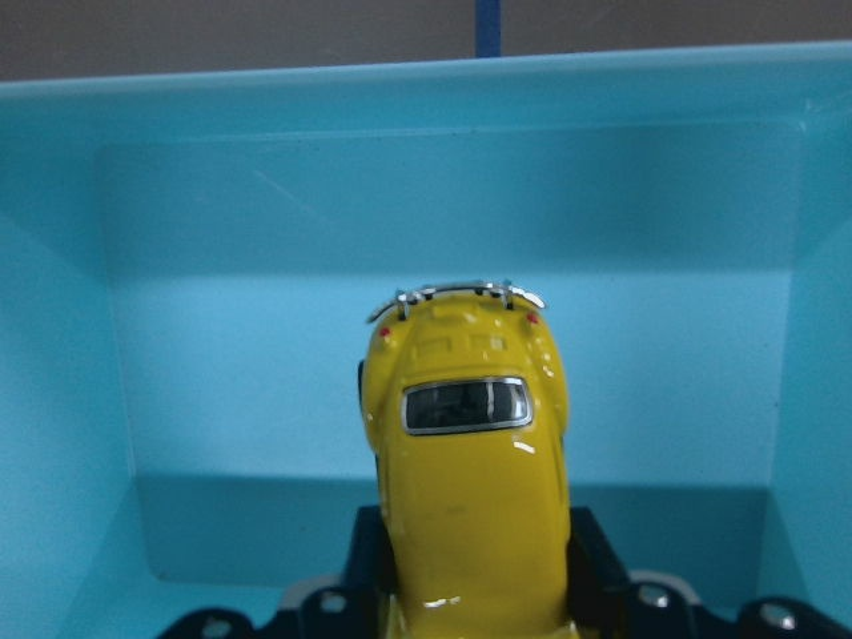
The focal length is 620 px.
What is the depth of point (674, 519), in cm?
28.0
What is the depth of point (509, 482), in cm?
12.8
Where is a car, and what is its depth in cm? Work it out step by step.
Position in the image: (462, 393)
Endpoints: (377, 464), (564, 458)
Size in pixels = √((564 - 377)² + (464 - 458)²) = 187 px
Physical size ≈ 4.1 cm
Distance from the camera = focal length · physical size / size in pixels = 620 · 4.1 / 187 = 13.6 cm
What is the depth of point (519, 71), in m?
0.154
